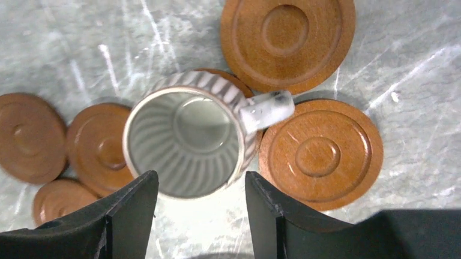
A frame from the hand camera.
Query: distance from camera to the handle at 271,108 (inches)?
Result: 6.8 inches.
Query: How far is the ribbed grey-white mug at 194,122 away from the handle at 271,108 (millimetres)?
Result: 99 millimetres.
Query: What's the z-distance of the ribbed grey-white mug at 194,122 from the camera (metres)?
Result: 0.255 metres.
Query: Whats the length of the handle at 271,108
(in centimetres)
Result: 3.7 centimetres.
